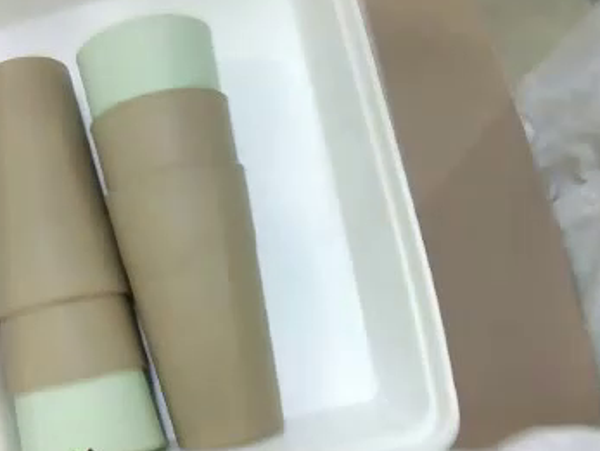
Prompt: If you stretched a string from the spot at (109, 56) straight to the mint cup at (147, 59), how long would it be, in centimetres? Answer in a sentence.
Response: Measured in 3D, the distance from the spot at (109, 56) to the mint cup at (147, 59) is 2.1 centimetres.

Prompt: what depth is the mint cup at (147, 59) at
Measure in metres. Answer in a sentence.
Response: Measured from the camera, the mint cup at (147, 59) is 0.306 metres away.

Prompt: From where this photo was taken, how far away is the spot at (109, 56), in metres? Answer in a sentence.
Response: The camera is separated from the spot at (109, 56) by 0.306 metres.

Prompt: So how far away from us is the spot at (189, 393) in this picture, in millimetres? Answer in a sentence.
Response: The spot at (189, 393) has a depth from the camera of 291 millimetres.

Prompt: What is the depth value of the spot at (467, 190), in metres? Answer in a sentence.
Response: From where the picture was taken, the spot at (467, 190) is about 0.579 metres away.

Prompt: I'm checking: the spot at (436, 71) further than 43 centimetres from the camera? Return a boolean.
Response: True

